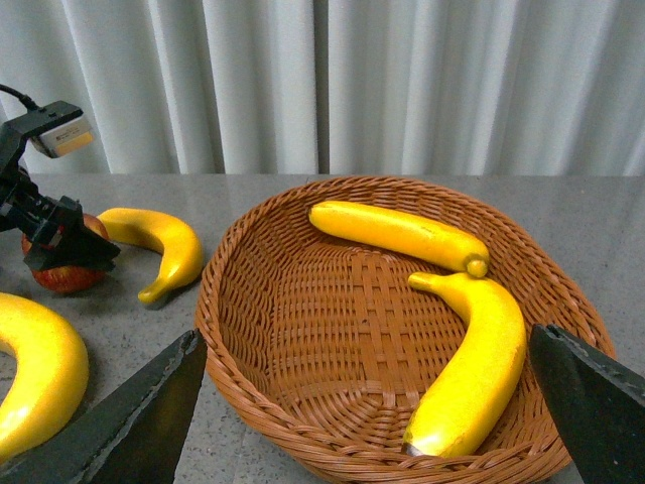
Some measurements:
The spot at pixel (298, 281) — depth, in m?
I'd say 0.373 metres.
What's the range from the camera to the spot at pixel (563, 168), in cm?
That's 65.7 centimetres.
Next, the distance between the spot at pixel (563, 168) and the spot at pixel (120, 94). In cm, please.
About 72.3 centimetres, straight-line.
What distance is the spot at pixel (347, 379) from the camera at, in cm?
27.2 centimetres, roughly.
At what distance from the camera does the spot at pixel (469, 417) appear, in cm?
It's about 20.4 centimetres away.
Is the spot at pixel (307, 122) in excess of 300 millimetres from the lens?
Yes.
